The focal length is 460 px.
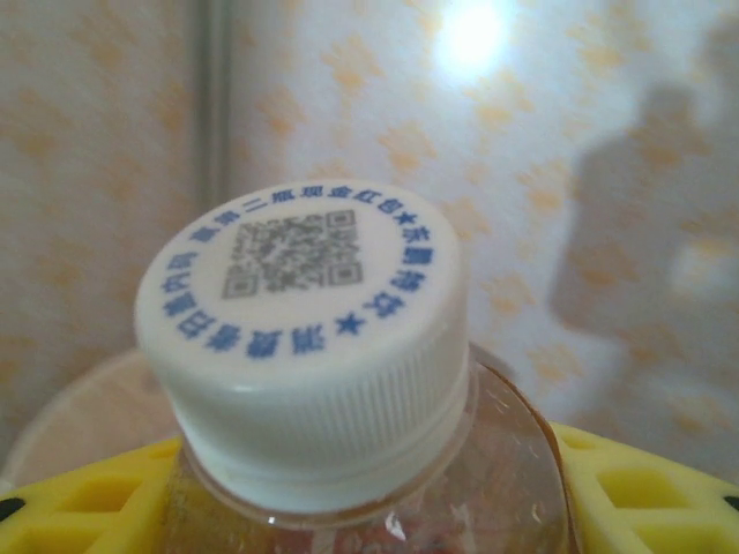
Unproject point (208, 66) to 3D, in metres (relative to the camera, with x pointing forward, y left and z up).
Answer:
(0.460, 0.159, 0.216)

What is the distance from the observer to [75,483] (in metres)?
0.07

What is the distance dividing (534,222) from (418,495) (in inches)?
16.20

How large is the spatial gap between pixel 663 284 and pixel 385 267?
44.5 cm

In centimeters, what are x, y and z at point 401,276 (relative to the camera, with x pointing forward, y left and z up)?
(6.4, -0.5, 0.0)

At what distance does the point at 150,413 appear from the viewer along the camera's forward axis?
418 mm

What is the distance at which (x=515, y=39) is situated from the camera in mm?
378

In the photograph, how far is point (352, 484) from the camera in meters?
0.06

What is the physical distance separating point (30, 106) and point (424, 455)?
1.309 ft

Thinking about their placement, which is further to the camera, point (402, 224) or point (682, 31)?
point (682, 31)

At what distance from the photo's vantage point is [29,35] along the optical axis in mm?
316

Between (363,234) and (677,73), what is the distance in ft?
1.30

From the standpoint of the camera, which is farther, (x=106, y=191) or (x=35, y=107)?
(x=106, y=191)

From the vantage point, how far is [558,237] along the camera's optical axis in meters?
0.43

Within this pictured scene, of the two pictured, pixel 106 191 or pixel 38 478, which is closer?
pixel 38 478

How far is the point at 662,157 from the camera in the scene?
0.38 metres

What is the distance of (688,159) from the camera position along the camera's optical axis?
1.209 feet
